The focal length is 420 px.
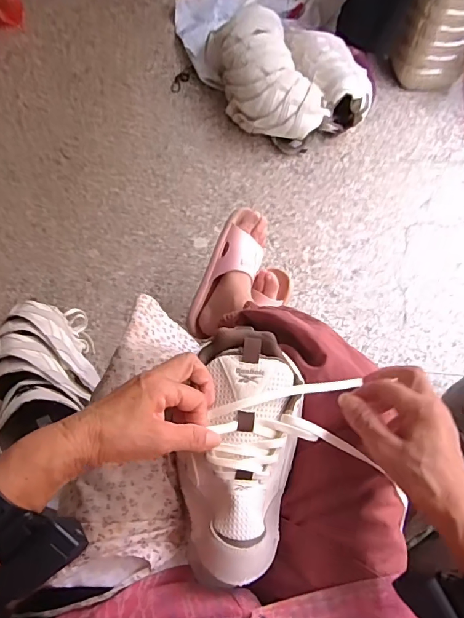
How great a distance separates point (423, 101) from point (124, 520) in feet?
4.386

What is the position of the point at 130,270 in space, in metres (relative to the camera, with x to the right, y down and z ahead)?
(-0.240, -0.064, 1.036)

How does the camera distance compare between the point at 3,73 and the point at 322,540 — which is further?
the point at 3,73

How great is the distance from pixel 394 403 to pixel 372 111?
113.4cm

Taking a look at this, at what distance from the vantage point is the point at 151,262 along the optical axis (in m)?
1.052

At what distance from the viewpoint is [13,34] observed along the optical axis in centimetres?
146.8

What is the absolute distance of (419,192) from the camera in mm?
1165

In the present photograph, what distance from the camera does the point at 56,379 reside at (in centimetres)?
76.4

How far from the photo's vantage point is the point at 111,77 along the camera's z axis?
1.366 m

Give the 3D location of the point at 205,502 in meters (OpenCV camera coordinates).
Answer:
(-0.026, 0.187, 0.366)

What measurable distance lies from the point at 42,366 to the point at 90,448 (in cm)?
53.2

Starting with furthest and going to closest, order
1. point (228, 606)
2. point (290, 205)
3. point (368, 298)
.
point (290, 205) → point (368, 298) → point (228, 606)

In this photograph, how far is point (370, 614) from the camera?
1.060 feet

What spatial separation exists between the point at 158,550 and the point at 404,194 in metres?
1.054

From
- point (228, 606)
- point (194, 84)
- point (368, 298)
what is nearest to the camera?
point (228, 606)

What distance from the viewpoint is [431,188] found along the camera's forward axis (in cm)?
117.3

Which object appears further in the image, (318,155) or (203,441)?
(318,155)

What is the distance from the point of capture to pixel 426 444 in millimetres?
312

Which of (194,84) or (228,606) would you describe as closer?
(228,606)

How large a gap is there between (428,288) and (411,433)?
773mm

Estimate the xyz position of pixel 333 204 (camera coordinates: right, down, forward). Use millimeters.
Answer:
(240, -217, 1144)

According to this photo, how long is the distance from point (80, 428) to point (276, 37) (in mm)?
1147

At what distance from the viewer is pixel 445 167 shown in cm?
121.3
